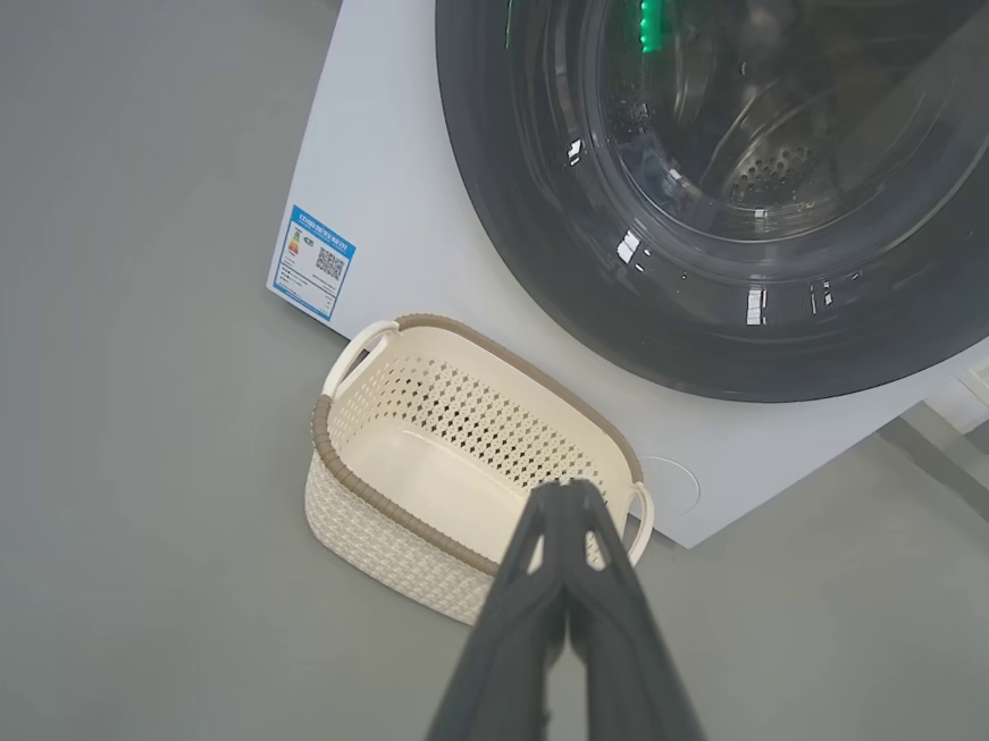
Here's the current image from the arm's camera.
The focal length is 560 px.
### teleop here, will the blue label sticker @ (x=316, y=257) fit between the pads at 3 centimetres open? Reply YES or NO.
NO

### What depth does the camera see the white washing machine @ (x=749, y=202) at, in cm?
Approximately 45.3 centimetres.

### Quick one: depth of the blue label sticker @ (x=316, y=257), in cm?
The depth is 54.7 centimetres.

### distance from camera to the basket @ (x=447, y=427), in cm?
61.2 centimetres from the camera.

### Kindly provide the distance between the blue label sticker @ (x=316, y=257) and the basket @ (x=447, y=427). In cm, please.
Approximately 21.7 centimetres.

